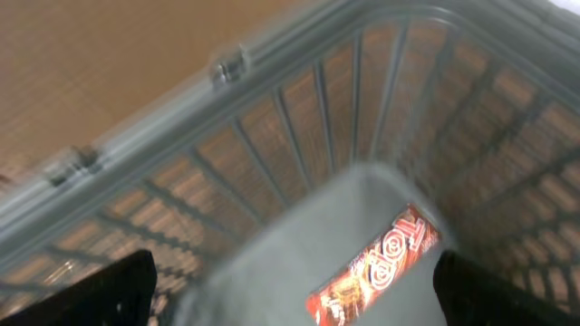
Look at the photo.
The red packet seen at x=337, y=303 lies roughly 11 in from the fingertips.
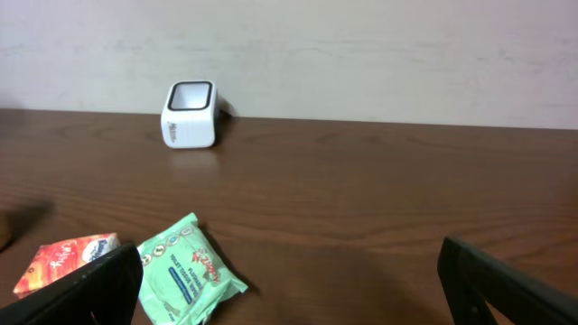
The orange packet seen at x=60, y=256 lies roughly 11 in from the fingertips.
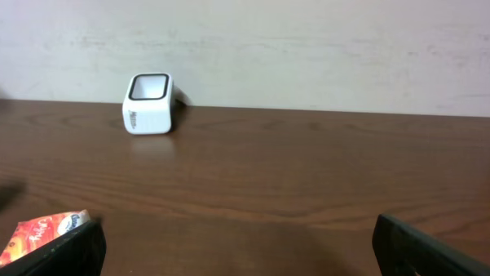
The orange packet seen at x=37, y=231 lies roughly 11 in from the fingertips.
